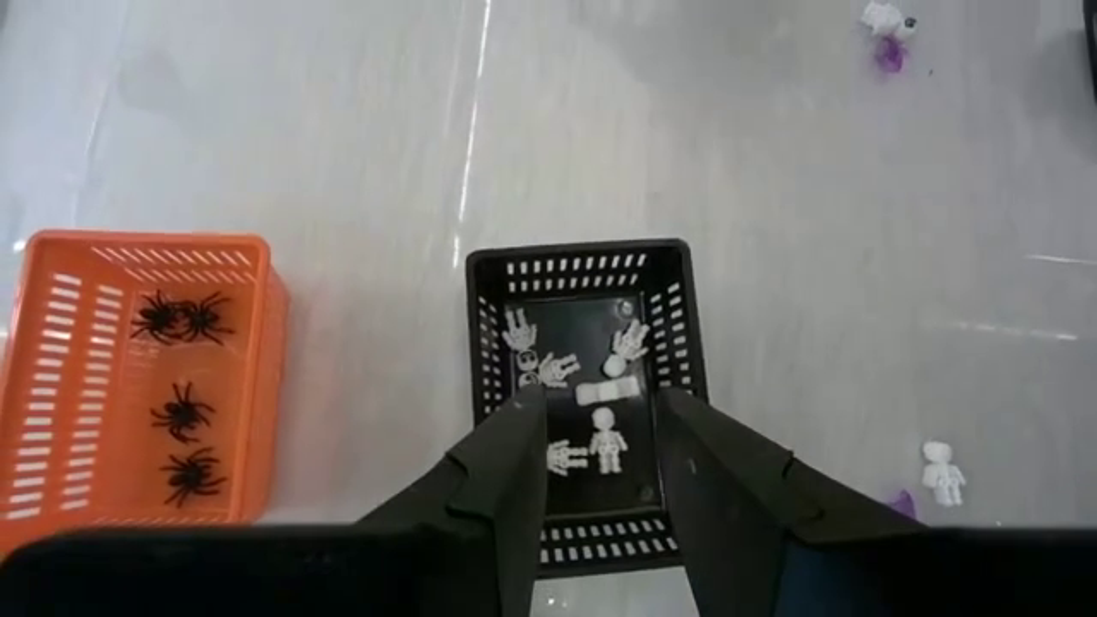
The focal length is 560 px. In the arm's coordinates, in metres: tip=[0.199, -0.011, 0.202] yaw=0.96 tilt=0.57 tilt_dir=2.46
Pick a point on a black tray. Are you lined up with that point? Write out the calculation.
Black tray: at (583, 395)
Spot straight below the gripper: (556, 427)
Error right in the picture ≈ 0.015 m
Error up in the picture ≈ 0.018 m
Picture right, in the arm's axes = (cos(yaw), sin(yaw)) = (cos(0.96), sin(0.96)) = (0.574, 0.819)
Picture up, in the arm's axes = (-sin(yaw), cos(yaw)) = (-0.819, 0.574)
Move = error right · picture right + error up · picture up = 0.015 · (0.574, 0.819) + 0.018 · (-0.819, 0.574) = (-0.006, 0.023) m
Goal = tip + move = (0.199, -0.011) + (-0.006, 0.023) = (0.193, 0.012) m
Length of the move = √((-0.006)² + 0.023²) = 0.024 m
Lined up (within 0.02 m)? 0.024 ≥ 0.02, so no
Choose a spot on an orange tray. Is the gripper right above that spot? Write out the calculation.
Orange tray: at (146, 386)
Spot straight below the gripper: (556, 427)
Error right in the picture ≈ -0.225 m
Error up in the picture ≈ 0.022 m
Picture right, in the arm's axes = (cos(yaw), sin(yaw)) = (cos(0.96), sin(0.96)) = (0.574, 0.819)
Picture up, in the arm's axes = (-sin(yaw), cos(yaw)) = (-0.819, 0.574)
Move = error right · picture right + error up · picture up = -0.225 · (0.574, 0.819) + 0.022 · (-0.819, 0.574) = (-0.147, -0.172) m
Goal = tip + move = (0.199, -0.011) + (-0.147, -0.172) = (0.052, -0.183) m
Length of the move = √((-0.147)² + (-0.172)²) = 0.226 m
Lined up (within 0.02 m)? 0.226 ≥ 0.02, so no
